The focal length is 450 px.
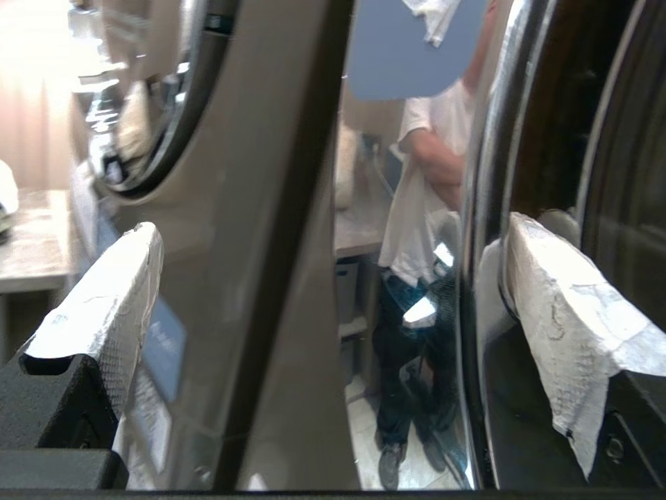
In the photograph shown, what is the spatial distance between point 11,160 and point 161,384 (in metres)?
1.207

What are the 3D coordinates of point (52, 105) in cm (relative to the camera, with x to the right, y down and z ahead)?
(-82.8, -42.6, 127.1)

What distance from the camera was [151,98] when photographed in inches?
16.53

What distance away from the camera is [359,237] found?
0.212 m

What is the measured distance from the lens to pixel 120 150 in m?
0.497

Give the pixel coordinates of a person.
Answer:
(422, 209)

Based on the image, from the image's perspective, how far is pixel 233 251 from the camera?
1.144 feet

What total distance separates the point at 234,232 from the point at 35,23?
1234 mm

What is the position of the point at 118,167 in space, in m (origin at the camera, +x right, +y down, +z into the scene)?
(-0.244, -0.095, 0.500)

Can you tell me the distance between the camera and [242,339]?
1.215ft

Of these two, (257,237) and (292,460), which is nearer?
(292,460)

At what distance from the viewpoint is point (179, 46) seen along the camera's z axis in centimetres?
36.9

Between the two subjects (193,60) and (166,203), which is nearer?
(193,60)

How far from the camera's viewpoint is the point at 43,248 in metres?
1.064

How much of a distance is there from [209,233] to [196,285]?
1.90 inches

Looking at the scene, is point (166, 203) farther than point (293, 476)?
Yes

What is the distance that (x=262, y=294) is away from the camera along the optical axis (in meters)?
0.355

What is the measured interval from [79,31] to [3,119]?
821mm
